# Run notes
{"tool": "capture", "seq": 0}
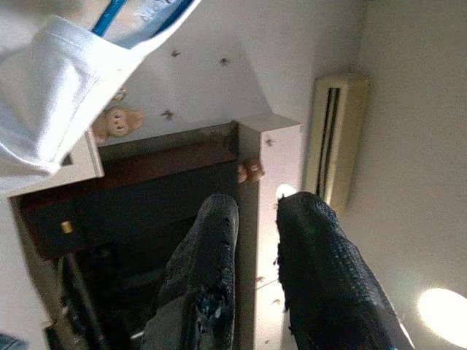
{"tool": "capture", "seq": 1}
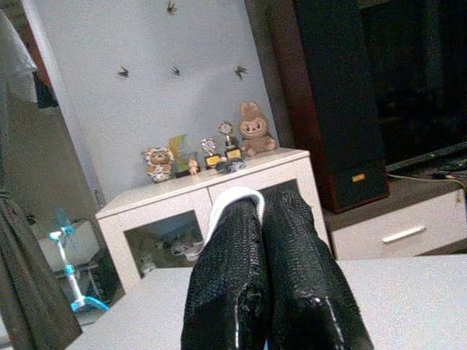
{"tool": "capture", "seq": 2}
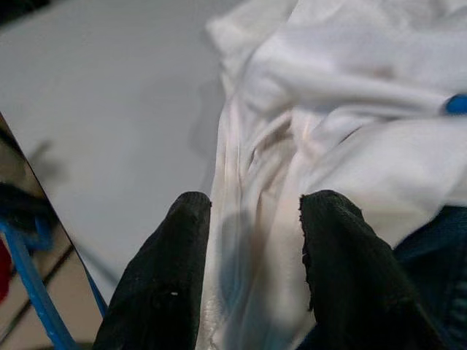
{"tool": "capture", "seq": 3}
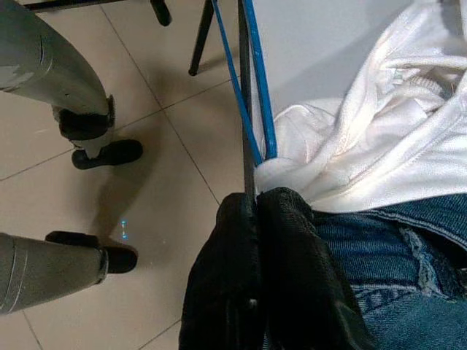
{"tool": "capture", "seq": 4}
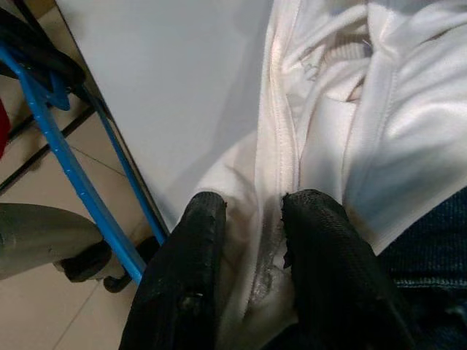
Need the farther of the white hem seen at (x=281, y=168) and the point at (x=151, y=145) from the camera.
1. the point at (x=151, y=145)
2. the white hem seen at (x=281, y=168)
1
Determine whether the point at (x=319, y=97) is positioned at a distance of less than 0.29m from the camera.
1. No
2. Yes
2
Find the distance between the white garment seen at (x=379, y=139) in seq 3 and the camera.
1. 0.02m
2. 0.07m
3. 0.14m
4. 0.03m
3
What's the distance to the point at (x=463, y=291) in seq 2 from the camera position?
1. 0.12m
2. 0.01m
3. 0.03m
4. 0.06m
1
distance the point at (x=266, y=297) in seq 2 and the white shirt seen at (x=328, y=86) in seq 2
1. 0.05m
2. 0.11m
2
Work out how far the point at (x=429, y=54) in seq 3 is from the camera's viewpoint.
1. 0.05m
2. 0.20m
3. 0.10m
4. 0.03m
2
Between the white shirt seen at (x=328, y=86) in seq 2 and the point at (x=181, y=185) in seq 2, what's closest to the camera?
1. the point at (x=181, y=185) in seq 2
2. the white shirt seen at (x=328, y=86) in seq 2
2
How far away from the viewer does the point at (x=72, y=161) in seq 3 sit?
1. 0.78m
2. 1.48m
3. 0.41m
1
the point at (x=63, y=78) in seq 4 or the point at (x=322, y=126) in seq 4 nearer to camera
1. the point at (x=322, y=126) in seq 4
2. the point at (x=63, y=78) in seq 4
1
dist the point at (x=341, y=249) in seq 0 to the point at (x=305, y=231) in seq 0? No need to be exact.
0.01m
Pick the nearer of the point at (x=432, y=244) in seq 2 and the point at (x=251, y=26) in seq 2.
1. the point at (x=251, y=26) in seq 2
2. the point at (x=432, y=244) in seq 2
2
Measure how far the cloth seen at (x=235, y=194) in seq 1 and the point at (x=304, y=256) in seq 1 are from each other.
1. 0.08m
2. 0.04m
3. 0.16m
2
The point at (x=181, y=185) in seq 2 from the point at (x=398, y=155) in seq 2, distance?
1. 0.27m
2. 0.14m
2
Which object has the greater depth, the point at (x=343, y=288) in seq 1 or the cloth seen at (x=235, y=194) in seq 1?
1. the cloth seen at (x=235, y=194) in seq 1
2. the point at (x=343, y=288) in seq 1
1
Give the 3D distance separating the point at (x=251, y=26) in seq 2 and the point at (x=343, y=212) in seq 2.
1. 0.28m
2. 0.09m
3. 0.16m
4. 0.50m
1
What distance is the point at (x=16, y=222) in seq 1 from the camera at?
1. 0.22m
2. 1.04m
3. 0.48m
2
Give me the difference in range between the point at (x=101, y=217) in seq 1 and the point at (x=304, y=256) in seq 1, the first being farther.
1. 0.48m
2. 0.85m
2
